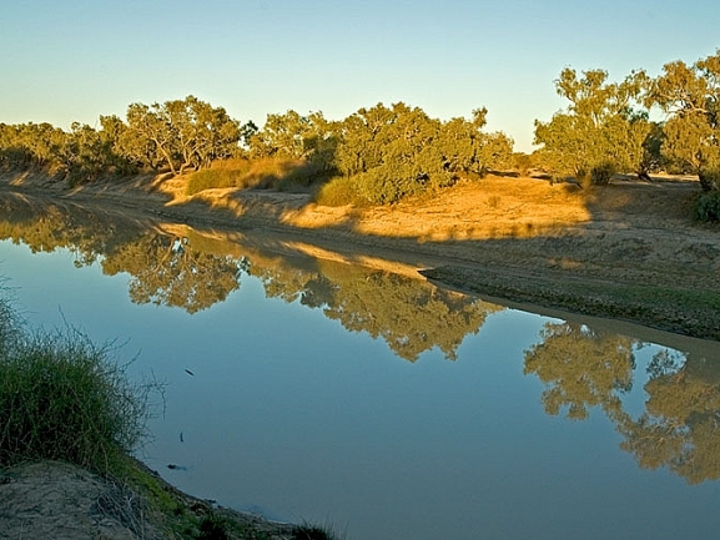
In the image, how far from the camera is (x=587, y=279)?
66.7ft

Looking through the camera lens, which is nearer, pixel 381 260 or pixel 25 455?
pixel 25 455

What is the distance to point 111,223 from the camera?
41.1 metres

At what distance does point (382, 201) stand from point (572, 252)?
47.6ft

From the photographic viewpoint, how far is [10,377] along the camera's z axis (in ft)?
18.6

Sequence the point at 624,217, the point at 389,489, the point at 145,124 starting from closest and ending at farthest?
the point at 389,489, the point at 624,217, the point at 145,124

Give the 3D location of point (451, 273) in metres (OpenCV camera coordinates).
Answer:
(2.91, 0.12, 22.15)

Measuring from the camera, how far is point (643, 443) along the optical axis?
9.05 metres

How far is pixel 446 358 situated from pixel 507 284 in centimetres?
688

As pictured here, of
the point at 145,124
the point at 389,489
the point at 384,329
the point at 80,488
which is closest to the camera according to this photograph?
the point at 80,488

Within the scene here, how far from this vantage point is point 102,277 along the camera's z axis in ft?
72.5

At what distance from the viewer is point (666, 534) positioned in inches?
259

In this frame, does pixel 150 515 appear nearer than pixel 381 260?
Yes

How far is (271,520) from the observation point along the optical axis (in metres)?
6.61

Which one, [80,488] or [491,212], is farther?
[491,212]

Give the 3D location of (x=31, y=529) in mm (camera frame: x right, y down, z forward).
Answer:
(-2193, 1734, 4623)

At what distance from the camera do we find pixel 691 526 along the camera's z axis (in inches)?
266

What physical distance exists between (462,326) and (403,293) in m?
4.05

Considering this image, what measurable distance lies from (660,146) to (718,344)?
17.9m

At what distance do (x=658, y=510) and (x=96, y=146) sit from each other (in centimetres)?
6489

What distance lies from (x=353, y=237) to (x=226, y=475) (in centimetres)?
2521

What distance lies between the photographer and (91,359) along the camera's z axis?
6130 mm

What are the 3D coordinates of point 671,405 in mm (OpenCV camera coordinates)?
(4783, 2085, 10638)
